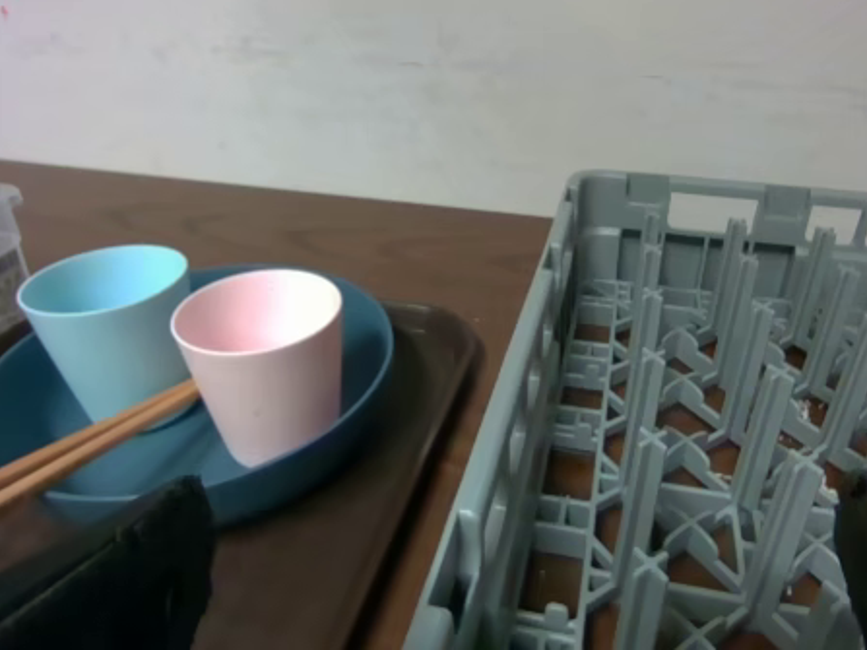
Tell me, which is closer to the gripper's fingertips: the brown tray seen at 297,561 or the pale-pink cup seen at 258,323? The brown tray
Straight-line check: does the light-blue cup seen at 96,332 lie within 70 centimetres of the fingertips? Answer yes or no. Yes
